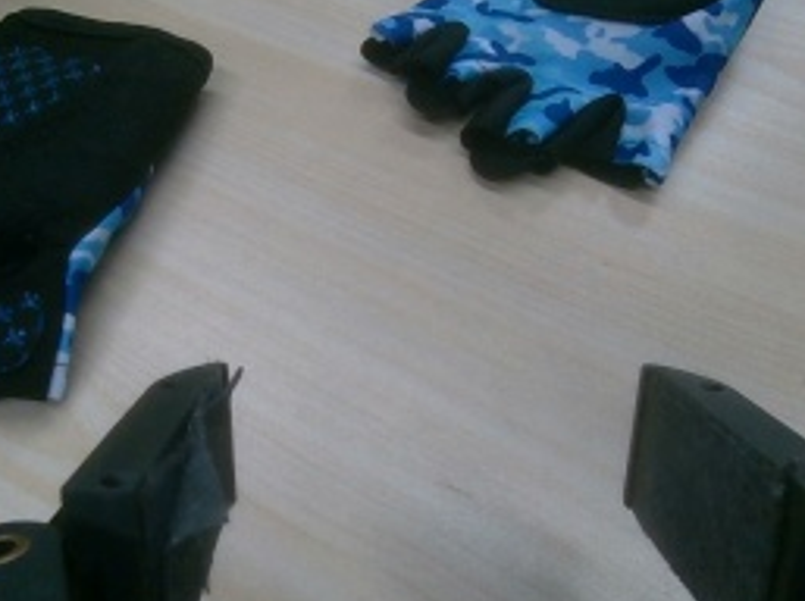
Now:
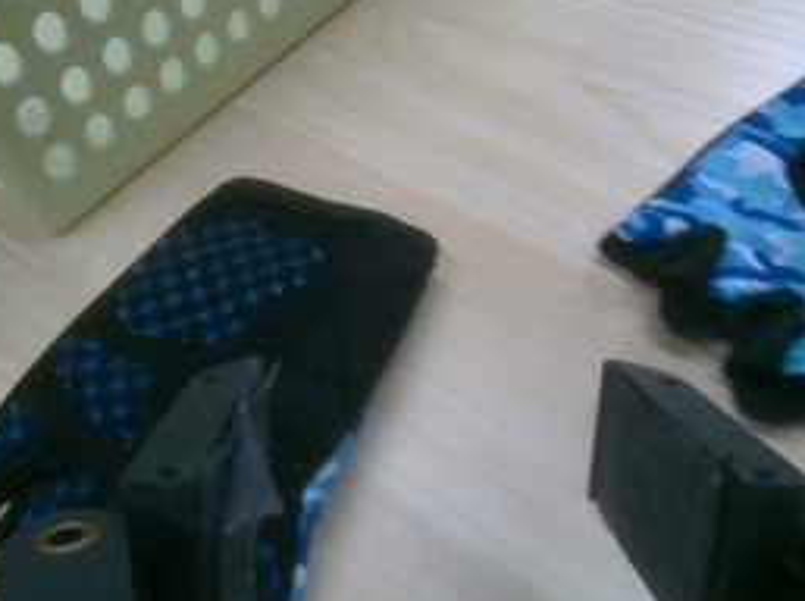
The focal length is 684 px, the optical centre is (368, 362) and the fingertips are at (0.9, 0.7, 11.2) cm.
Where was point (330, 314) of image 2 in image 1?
[99, 108]
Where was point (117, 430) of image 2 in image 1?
out of view
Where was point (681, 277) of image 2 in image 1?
[425, 65]
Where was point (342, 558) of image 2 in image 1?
[116, 317]
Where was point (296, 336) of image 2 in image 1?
[66, 128]
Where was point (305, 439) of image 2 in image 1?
[70, 207]
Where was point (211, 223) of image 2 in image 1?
out of view
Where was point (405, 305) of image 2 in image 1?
[178, 103]
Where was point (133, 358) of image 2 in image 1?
out of view
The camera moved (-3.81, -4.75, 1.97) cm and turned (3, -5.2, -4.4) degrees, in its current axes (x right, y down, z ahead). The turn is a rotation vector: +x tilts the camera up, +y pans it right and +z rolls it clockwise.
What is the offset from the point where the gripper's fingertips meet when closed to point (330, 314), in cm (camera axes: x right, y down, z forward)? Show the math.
In image 1: (99, 108)
Lens distortion: small
With the camera's turn undone = (99, 108) rotated by (-3, 5.2, 4.4) degrees = (190, 138)
Shift in y = 138 - 314 = -176 px
Pixels from centre = 138 - 362 = -224 px
Depth = (focal length * move down - pixels from centre * move ahead) / shift = (684 * (-4.75) - (-224) * 1.97) / (-176) = (-3249 - (-441.28)) / (-176) = -2807.72 / (-176) = 16.0 cm
Right of the camera = (x - centre x) * depth / focal length = (330 - 368) * 16.0 / 684 = -0.9 cm
Down from the camera = (y - centre y) * depth / focal length = (314 - 362) * 16.0 / 684 = -1.1 cm
Offset = (right, down, depth) - fingertips = (-0.9, -1.1, 16.0) - (0.9, 0.7, 11.2) = (-1.8, -1.8, 4.8) cm
Between the fingers? no
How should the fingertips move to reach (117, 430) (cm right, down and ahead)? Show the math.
In image 1: out of view, so can't triangulate
Estimated depth ≈ 15.5 cm
Right of the camera = (x - centre x) * depth / focal length = (117 - 368) * 15.5 / 684 = -5.7 cm
Down from the camera = (y - centre y) * depth / focal length = (430 - 362) * 15.5 / 684 = 1.5 cm
Offset = (right, down, depth) - fingertips = (-5.7, 1.5, 15.5) - (0.9, 0.7, 11.2) = (-6.6, 0.8, 4.3) cm
Between the fingers? no
